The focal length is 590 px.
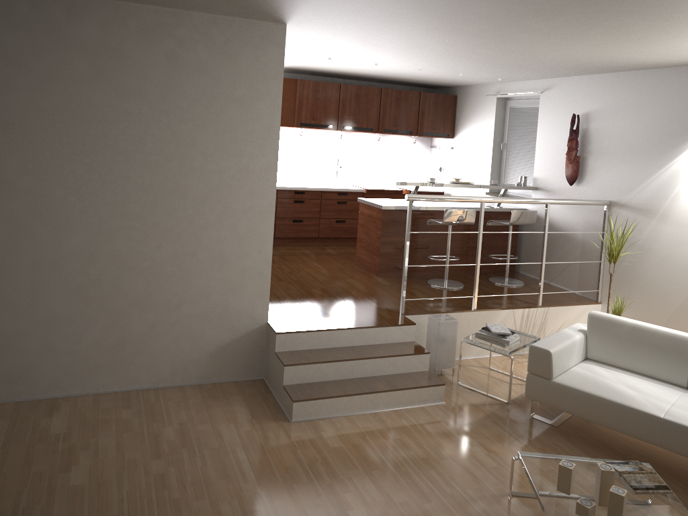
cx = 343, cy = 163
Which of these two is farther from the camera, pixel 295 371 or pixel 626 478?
pixel 295 371

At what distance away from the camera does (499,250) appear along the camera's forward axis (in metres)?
7.05

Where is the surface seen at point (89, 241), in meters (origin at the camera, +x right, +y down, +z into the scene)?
(-1.80, 0.55, 4.15)

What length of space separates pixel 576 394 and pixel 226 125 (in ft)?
10.2

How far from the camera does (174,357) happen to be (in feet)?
14.5

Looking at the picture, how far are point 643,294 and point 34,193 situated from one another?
5270 millimetres

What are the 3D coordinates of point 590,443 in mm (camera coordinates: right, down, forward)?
(1676, 1900, 3994)

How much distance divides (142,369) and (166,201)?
1.26 m

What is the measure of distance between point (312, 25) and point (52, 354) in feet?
9.91

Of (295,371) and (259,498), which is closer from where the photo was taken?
(259,498)

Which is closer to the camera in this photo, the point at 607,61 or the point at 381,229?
the point at 607,61

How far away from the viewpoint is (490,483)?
3.44 metres

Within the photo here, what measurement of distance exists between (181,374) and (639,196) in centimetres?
442

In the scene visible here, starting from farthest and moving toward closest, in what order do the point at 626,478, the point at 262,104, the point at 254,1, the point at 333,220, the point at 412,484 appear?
the point at 333,220 → the point at 262,104 → the point at 254,1 → the point at 412,484 → the point at 626,478

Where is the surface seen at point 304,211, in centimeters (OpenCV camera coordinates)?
(-53, 64, 788)

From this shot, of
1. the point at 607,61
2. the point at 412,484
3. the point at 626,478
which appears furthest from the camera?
the point at 607,61

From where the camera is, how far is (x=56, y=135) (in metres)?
4.02

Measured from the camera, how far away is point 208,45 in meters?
4.36

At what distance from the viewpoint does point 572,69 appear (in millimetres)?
5981

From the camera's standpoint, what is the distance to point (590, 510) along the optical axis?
276 centimetres

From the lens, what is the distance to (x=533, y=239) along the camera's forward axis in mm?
6998

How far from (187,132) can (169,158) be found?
23 centimetres

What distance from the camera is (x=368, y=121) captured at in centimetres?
814
